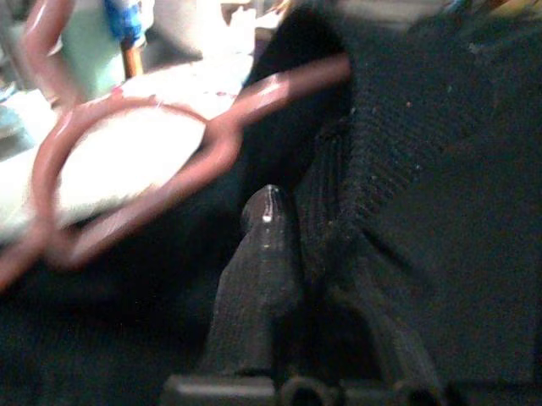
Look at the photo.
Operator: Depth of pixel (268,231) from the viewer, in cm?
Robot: 6.4 cm
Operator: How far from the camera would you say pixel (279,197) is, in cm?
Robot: 7.1 cm
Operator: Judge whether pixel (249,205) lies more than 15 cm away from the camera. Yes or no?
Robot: no
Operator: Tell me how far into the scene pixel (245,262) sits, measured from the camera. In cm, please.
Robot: 6.2 cm
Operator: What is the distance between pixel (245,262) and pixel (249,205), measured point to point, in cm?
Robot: 1.5 cm
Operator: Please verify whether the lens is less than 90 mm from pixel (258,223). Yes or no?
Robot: yes
